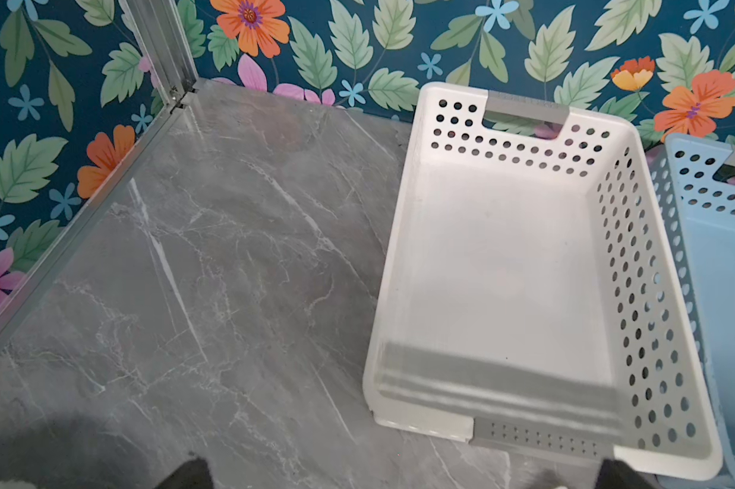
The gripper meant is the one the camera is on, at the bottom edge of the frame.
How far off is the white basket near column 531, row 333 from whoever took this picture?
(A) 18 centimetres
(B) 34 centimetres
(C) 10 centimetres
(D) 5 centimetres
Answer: B
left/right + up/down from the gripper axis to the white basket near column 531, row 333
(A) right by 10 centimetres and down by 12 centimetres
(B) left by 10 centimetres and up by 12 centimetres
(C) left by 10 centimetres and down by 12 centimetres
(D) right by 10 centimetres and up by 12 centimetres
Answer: A
